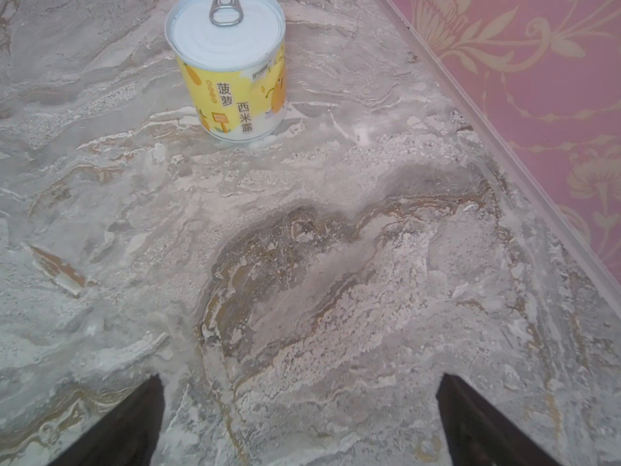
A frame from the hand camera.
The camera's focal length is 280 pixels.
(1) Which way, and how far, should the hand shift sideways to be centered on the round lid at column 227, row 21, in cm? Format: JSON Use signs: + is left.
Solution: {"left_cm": 4.8}
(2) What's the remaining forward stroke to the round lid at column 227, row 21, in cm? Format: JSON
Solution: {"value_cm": 15.5}
